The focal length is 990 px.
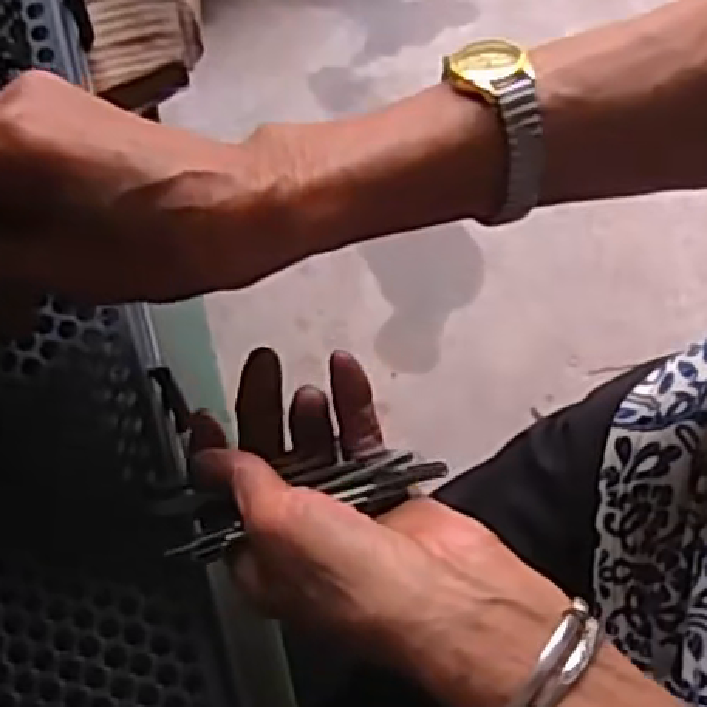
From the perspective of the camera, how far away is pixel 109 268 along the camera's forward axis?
343 mm

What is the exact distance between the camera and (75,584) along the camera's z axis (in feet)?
1.20

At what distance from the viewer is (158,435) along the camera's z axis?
1.273 feet

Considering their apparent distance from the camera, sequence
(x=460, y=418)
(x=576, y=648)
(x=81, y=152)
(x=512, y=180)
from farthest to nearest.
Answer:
(x=460, y=418) > (x=512, y=180) > (x=81, y=152) > (x=576, y=648)

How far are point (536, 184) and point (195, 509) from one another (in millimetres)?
178

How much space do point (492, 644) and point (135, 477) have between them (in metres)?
0.16

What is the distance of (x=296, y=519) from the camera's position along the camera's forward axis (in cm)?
31.2

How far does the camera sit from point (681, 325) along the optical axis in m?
1.18

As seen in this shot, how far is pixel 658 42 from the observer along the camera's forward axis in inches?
15.17

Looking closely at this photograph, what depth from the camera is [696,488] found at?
449 mm

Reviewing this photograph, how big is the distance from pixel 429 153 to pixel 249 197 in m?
0.07

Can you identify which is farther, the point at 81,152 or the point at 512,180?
the point at 512,180

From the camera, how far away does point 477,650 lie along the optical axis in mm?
278

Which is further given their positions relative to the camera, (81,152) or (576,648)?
(81,152)

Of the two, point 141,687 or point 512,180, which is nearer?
point 141,687

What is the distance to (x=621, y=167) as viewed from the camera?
405 mm

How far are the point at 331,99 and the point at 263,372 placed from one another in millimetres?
986

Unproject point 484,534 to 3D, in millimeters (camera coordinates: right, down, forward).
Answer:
(42, 58, 309)

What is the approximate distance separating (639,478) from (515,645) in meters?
0.21

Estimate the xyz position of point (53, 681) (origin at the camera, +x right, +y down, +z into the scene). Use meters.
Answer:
(-0.111, 0.121, 0.351)

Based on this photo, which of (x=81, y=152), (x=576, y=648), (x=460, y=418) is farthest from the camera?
(x=460, y=418)

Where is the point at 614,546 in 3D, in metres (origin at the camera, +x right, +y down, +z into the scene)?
(0.125, 0.093, 0.465)

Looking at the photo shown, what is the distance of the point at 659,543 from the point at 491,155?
20.0cm
